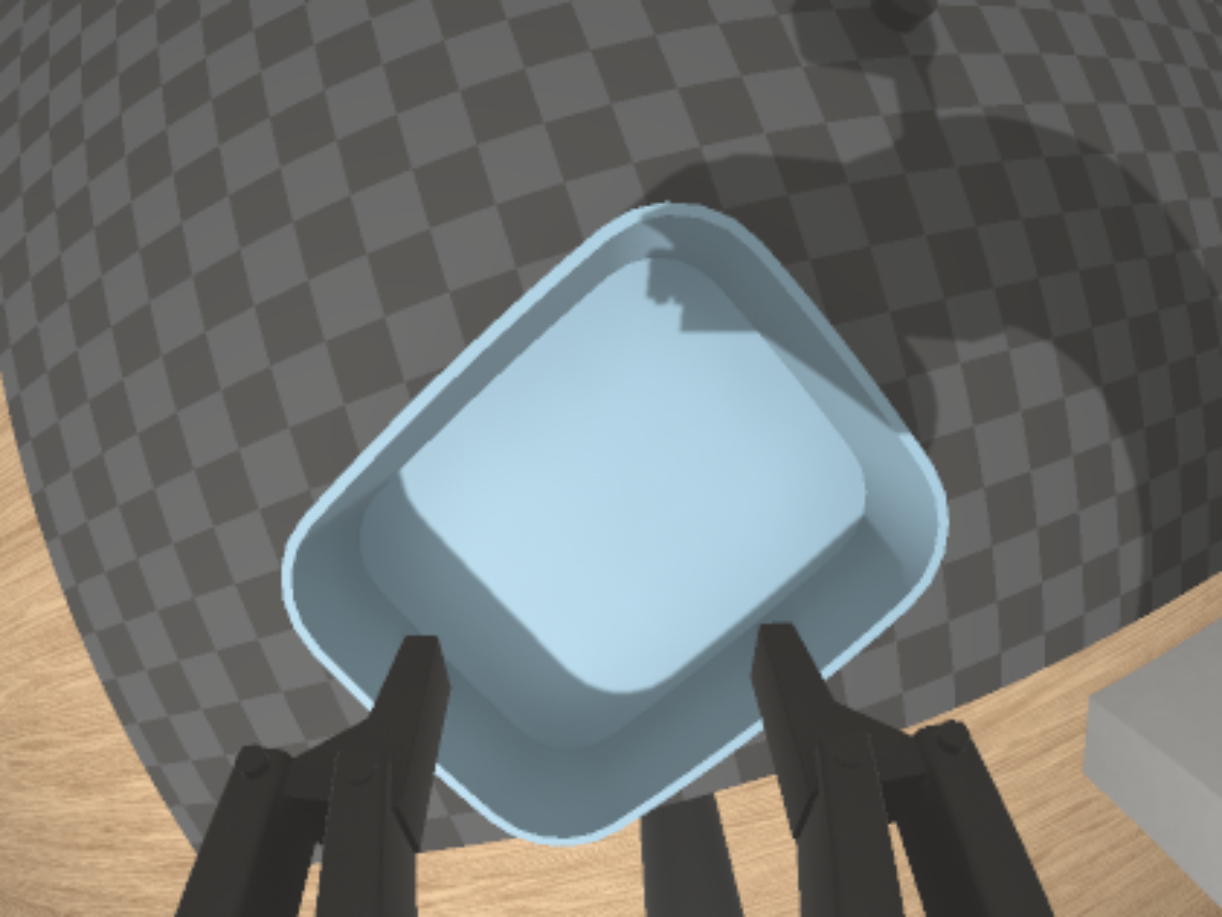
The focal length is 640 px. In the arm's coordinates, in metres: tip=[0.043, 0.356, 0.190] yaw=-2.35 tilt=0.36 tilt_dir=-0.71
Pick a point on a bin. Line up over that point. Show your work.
Bin: at (622, 523)
Going straight down, the gripper lands at: (604, 499)
Error right in the picture ≈ 0.006 m
Error up in the picture ≈ -0.009 m
Picture right, in the arm's axes = (cos(yaw), sin(yaw)) = (cos(-2.35), sin(-2.35)) = (-0.703, -0.711)
Picture up, in the arm's axes = (-sin(yaw), cos(yaw)) = (0.711, -0.703)
Move = error right · picture right + error up · picture up = 0.006 · (-0.703, -0.711) + (-0.009) · (0.711, -0.703) = (-0.011, 0.002) m
New position = tip + move = (0.043, 0.356) + (-0.011, 0.002) = (0.032, 0.358) m
Distance to move = √((-0.011)² + 0.002²) = 0.011 m
Lined up before moving (within 0.02 m)? 0.011 < 0.02, so yes
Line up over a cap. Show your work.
Cap: at (904, 1)
Going straight down, the gripper lands at: (604, 499)
Error right in the picture ≈ 0.131 m
Error up in the picture ≈ 0.206 m
Picture right, in the arm's axes = (cos(yaw), sin(yaw)) = (cos(-2.35), sin(-2.35)) = (-0.703, -0.711)
Picture up, in the arm's axes = (-sin(yaw), cos(yaw)) = (0.711, -0.703)
Move = error right · picture right + error up · picture up = 0.131 · (-0.703, -0.711) + 0.206 · (0.711, -0.703) = (0.054, -0.238) m
New position = tip + move = (0.043, 0.356) + (0.054, -0.238) = (0.097, 0.118) m
Distance to move = √(0.054² + (-0.238)²) = 0.244 m
Lined up before moving (within 0.02 m)? 0.244 ≥ 0.02, so no
